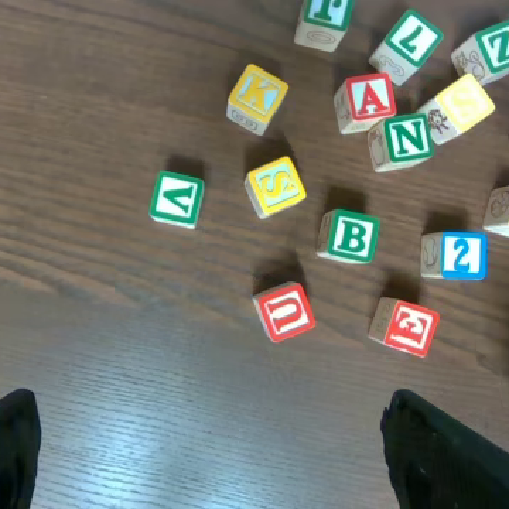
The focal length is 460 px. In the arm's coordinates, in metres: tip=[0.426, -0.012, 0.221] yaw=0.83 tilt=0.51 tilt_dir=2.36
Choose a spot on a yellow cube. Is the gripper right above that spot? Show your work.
Yellow cube: pixel (276, 190)
Spot straight below the gripper: (198, 321)
Error right in the picture ~ 0.048 m
Error up in the picture ~ 0.086 m
Picture right, in the arm's axes = (cos(yaw), sin(yaw)) = (cos(0.83), sin(0.83)) = (0.675, 0.738)
Picture up, in the arm's axes = (-sin(yaw), cos(yaw)) = (-0.738, 0.675)
Move = error right * picture right + error up * picture up = 0.048 * (0.675, 0.738) + 0.086 * (-0.738, 0.675) = (-0.031, 0.093) m
New position = tip + move = (0.426, -0.012) + (-0.031, 0.093) = (0.395, 0.081) m
Length of the move = sqrt((-0.031)**2 + 0.093**2) = 0.098 m
Lined up (within 0.02 m)? 0.098 >= 0.02, so no
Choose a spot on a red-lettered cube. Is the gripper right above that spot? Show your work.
Red-lettered cube: pixel (282, 303)
Spot straight below the gripper: (198, 321)
Error right in the picture ~ 0.053 m
Error up in the picture ~ 0.015 m
Picture right, in the arm's axes = (cos(yaw), sin(yaw)) = (cos(0.83), sin(0.83)) = (0.675, 0.738)
Picture up, in the arm's axes = (-sin(yaw), cos(yaw)) = (-0.738, 0.675)
Move = error right * picture right + error up * picture up = 0.053 * (0.675, 0.738) + 0.015 * (-0.738, 0.675) = (0.025, 0.049) m
New position = tip + move = (0.426, -0.012) + (0.025, 0.049) = (0.451, 0.037) m
Length of the move = sqrt(0.025**2 + 0.049**2) = 0.055 m
Lined up (within 0.02 m)? 0.055 >= 0.02, so no
